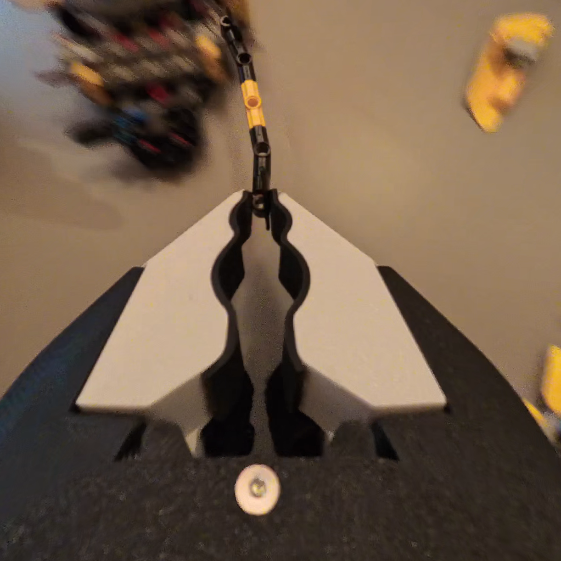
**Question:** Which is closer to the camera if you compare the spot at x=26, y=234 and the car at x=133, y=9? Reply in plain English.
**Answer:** The car at x=133, y=9, I think.

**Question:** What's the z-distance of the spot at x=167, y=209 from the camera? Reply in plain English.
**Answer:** Roughly 18.6 cm from the viewpoint.

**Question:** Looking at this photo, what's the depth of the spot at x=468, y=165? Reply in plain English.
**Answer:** Around 18.4 cm.

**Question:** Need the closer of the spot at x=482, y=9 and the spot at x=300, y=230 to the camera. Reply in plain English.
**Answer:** The spot at x=300, y=230, by the look of it.

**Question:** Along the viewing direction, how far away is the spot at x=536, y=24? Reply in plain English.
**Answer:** The camera is 18.1 cm from the spot at x=536, y=24.

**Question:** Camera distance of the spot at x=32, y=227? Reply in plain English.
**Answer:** Its depth is about 18.7 cm.

